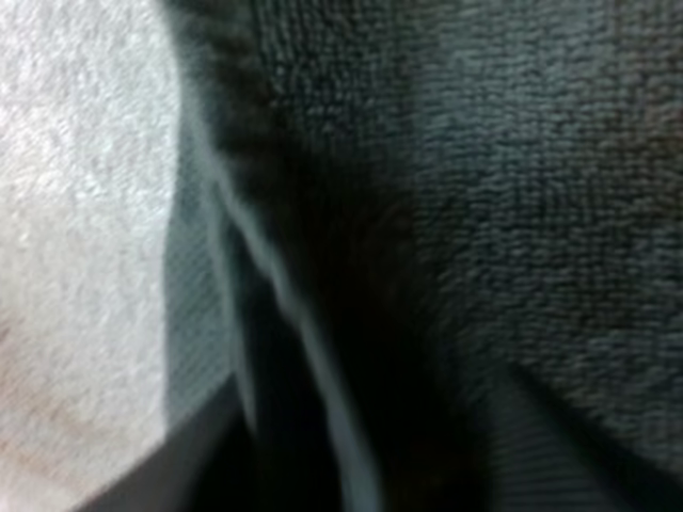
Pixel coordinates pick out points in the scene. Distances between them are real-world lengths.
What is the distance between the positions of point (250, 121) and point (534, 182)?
5.6 centimetres

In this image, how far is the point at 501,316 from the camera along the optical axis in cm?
12.3

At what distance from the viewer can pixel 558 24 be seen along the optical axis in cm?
11.0

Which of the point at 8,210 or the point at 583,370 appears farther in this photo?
the point at 8,210

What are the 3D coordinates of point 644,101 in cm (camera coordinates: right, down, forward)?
(5.1, -2.8, 11.3)

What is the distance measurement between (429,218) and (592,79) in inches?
1.43

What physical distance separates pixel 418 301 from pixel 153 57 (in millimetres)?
85

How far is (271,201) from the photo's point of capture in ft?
0.422

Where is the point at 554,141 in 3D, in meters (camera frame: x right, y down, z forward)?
(0.034, -0.021, 0.110)

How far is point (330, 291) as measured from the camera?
0.130 m

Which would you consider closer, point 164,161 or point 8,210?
point 164,161

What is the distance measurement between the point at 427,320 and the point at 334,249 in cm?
2.3

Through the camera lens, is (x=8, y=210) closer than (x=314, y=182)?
No

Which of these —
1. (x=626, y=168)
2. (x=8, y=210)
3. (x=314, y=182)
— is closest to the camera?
(x=626, y=168)

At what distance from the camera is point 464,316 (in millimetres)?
125

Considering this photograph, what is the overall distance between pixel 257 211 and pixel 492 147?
0.152 ft

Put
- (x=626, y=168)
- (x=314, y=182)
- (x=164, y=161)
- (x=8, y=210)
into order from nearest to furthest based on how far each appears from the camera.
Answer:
(x=626, y=168), (x=314, y=182), (x=164, y=161), (x=8, y=210)

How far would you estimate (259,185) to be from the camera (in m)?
0.129

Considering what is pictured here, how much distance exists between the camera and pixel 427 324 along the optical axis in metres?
0.128

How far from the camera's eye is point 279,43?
0.408ft

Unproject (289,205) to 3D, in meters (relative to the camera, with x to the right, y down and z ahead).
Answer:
(-0.012, -0.012, 0.130)

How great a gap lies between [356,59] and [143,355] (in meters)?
0.112

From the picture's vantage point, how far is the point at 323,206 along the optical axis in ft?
0.426
